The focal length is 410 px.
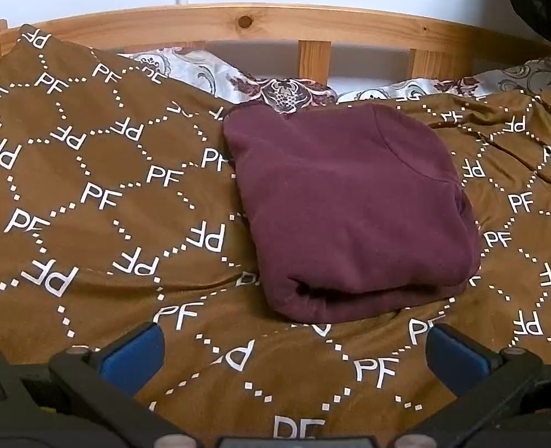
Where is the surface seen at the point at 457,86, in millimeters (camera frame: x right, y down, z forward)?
(296, -226, 598)

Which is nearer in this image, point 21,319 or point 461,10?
point 21,319

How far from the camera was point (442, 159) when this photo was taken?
391mm

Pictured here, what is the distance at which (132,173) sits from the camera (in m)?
0.374

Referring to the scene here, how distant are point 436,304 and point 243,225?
183mm

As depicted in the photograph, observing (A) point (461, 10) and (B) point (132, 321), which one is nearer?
(B) point (132, 321)

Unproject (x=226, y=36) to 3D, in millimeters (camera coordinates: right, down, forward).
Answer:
(-75, -275, 556)

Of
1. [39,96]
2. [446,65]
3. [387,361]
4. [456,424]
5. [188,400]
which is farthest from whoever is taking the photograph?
[446,65]

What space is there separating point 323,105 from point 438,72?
0.234 meters

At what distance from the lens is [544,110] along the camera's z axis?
1.526 ft

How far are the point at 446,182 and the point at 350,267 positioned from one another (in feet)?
0.381

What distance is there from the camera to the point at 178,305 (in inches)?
11.56

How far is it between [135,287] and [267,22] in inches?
17.47

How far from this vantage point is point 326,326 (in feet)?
0.974

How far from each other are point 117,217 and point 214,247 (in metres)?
0.088

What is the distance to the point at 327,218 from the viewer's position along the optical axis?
0.291m

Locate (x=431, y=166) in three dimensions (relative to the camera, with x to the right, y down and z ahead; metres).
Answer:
(0.156, -0.058, 0.386)

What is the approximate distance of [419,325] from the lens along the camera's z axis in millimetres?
306

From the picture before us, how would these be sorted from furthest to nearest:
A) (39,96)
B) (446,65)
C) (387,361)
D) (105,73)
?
(446,65) > (105,73) > (39,96) > (387,361)

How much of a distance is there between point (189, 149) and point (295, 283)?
0.218 m

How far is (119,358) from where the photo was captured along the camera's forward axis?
0.339 ft

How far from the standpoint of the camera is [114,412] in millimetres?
68

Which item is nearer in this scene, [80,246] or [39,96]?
[80,246]
